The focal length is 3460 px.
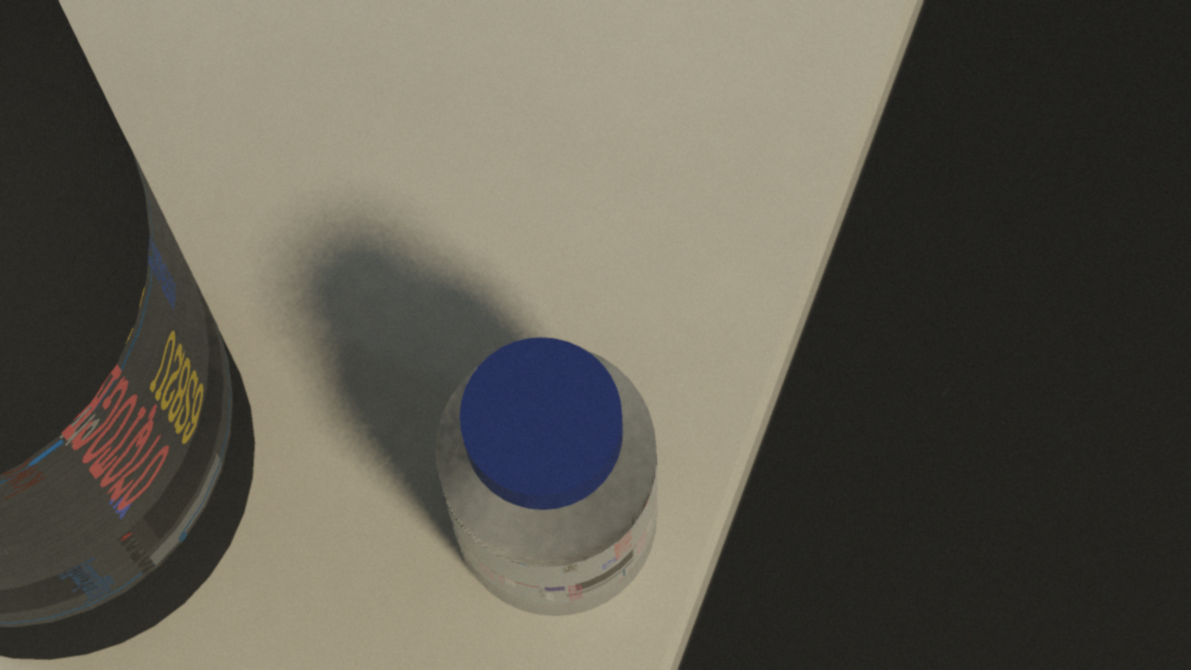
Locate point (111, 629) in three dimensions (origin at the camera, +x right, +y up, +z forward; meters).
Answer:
(-0.099, -0.060, 0.705)

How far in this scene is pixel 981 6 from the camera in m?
1.602

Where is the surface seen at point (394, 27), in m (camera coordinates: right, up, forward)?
(-0.044, 0.067, 0.754)

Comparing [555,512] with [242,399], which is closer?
[555,512]

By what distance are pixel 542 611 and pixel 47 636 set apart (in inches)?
3.99

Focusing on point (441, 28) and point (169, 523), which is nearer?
point (169, 523)

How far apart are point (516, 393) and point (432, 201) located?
0.373 ft

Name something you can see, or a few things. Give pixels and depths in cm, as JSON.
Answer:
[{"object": "bottle", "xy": [550, 476], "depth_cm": 63.5}]

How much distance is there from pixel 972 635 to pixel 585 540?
892mm

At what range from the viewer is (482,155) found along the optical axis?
0.746 metres

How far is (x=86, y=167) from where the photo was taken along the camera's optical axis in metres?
0.519

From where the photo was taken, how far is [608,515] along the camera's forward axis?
2.149 feet

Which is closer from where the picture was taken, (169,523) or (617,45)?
(169,523)

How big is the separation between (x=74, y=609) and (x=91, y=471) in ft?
0.272

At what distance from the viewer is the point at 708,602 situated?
153.4 centimetres

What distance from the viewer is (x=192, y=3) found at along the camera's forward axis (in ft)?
2.480

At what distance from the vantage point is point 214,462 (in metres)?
0.678

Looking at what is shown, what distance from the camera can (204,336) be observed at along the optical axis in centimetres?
65.0
